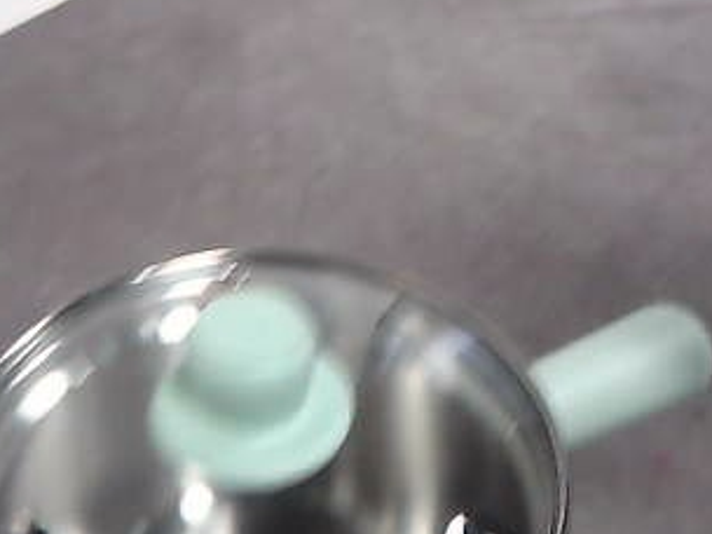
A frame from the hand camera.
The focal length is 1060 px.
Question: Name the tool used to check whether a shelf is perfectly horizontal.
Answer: A spirit level

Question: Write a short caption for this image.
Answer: Lidded pot with mint green handle

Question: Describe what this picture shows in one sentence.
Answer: A blurry close-up shows a shiny pot with a clear lid, a mint green knob and a mint green handle, on a mottled grey surface.

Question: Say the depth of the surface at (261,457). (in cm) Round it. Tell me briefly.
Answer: Around 25 centimeters.

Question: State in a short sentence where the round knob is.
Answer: The knob is on top of the clear lid.

